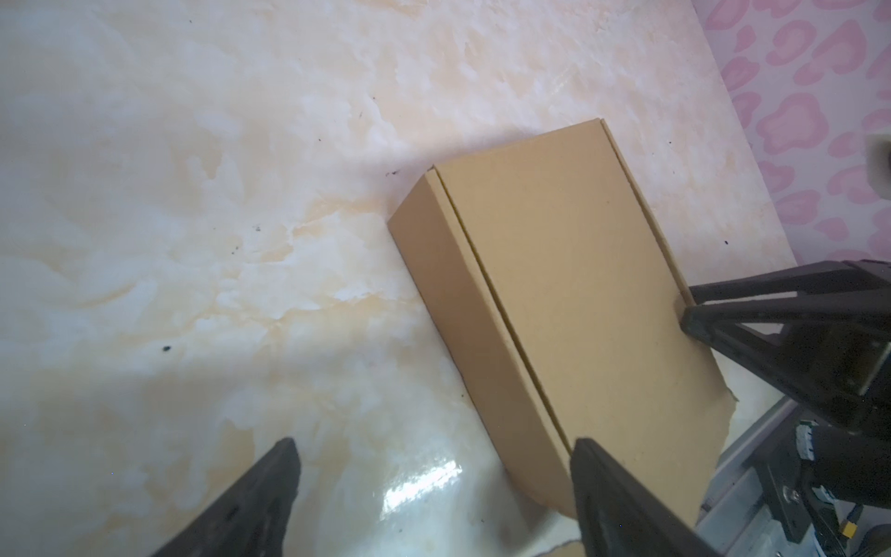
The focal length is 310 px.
Input: What's the planar correction from the current tool axis to the box at (524, 229)?
Output: That's 4.3cm right and 4.0cm up.
Input: tcp to the box at (524, 229) along the approach axis, how far
Output: Around 8.1cm to go.
